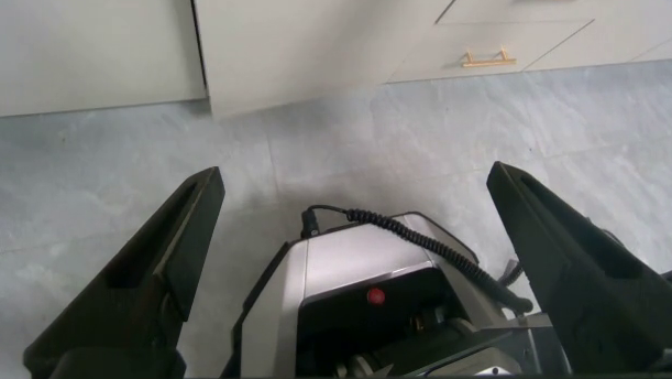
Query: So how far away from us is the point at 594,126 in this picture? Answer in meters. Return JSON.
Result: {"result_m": 1.142}
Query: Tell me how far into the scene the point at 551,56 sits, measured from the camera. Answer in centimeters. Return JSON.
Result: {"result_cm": 89.3}
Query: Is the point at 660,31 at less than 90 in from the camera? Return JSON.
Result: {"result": true}
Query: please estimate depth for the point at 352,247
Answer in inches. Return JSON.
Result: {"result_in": 23.1}
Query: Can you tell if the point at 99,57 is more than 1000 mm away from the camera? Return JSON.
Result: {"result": false}
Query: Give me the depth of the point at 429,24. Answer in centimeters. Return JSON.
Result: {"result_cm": 62.0}
